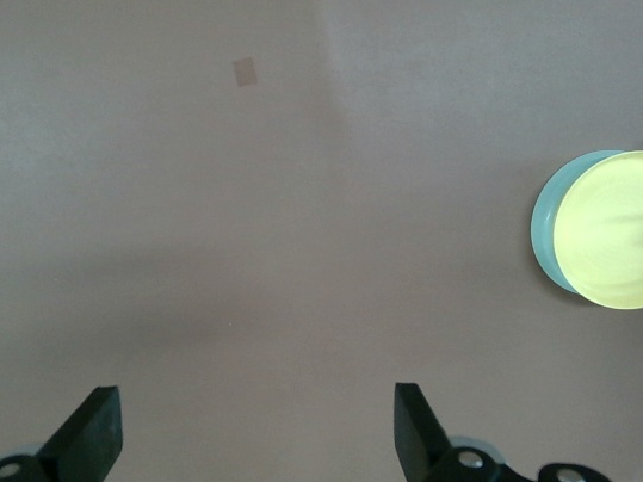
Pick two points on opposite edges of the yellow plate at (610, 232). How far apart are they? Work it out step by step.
Real size ≈ 17.4 cm
Edges: (610, 158), (610, 307)
Apparent size = 307 − 158 = 149 px
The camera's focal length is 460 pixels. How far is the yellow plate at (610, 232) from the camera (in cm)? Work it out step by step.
Distance = focal length × real size / apparent size = 460 × 17.4 / 149 = 53.7 cm
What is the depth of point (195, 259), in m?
0.566
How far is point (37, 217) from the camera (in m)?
0.558
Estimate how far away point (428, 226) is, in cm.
56.2
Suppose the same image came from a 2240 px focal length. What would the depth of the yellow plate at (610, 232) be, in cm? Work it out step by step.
Distance = focal length × real size / apparent size = 2240 × 17.4 / 149 = 261.6 cm
